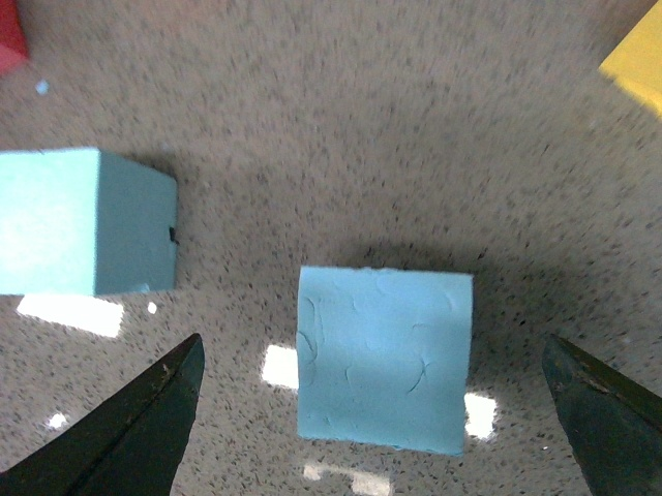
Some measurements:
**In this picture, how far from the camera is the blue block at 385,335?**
Roughly 5.4 inches.

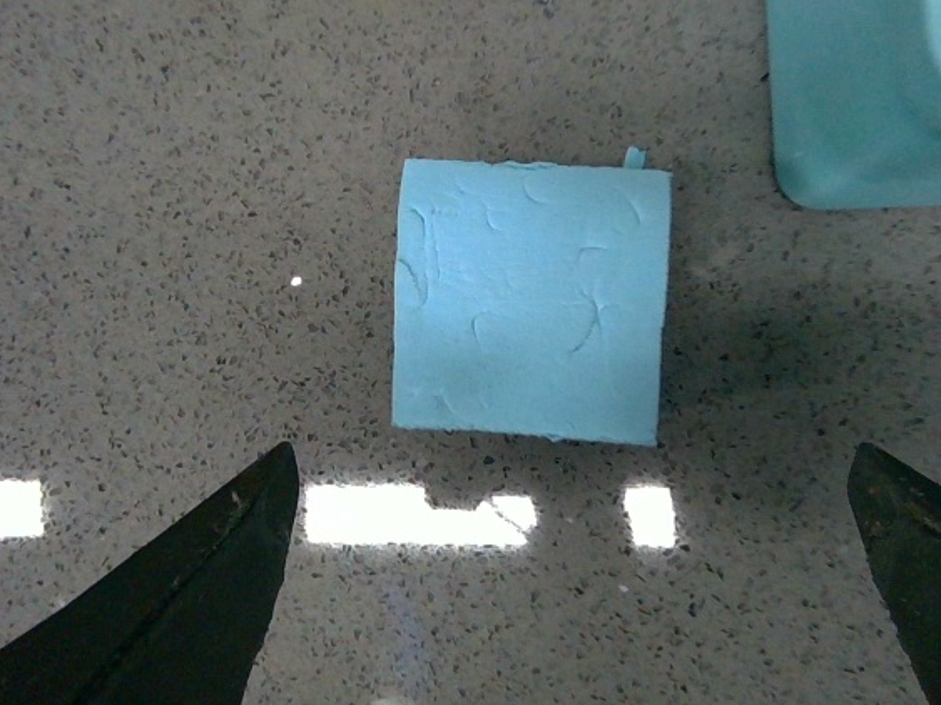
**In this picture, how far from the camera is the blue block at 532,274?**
Roughly 5.6 inches.

